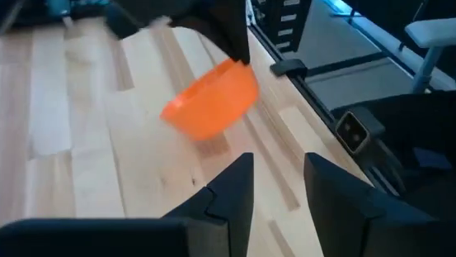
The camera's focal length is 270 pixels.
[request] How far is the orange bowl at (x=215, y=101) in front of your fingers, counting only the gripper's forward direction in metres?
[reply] 0.148 m
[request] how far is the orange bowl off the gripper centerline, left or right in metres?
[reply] 0.050 m to the left
